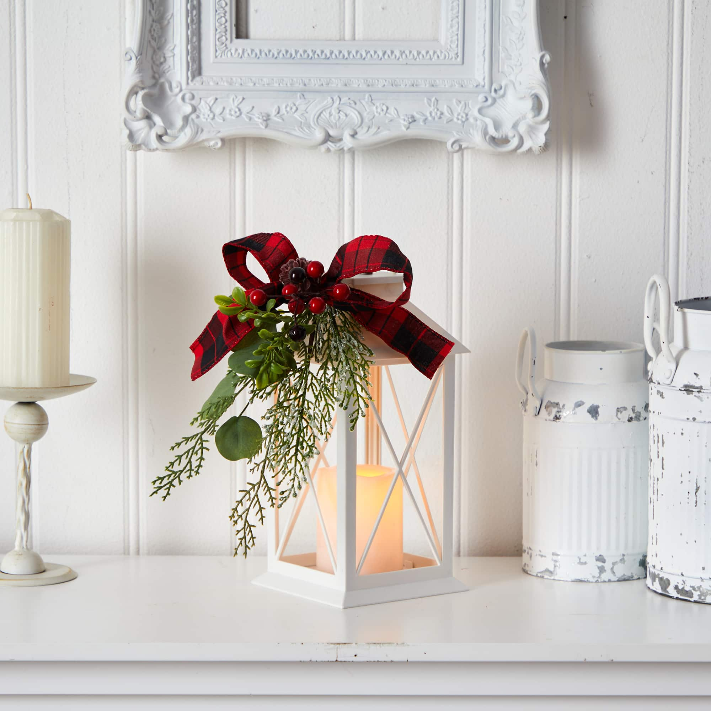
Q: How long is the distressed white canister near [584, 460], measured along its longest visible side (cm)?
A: 21.5
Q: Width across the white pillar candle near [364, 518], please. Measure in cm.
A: 7.5
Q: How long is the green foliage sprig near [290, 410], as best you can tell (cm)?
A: 21.7
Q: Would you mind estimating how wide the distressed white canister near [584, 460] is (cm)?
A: 11.0
